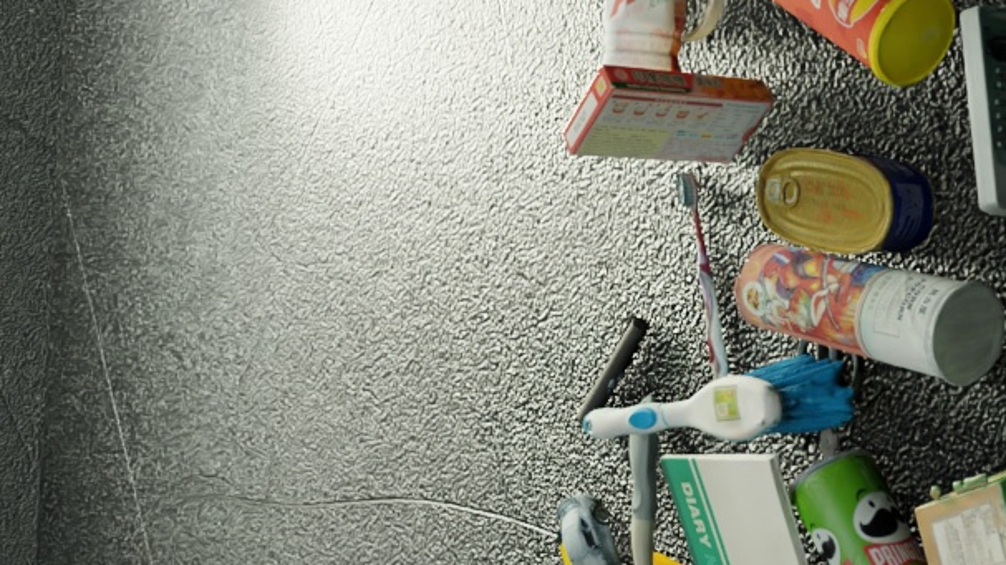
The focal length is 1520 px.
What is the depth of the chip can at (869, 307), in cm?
110.2
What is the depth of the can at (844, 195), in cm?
112.4
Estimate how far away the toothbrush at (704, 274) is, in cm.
129.0
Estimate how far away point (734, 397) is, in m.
1.202
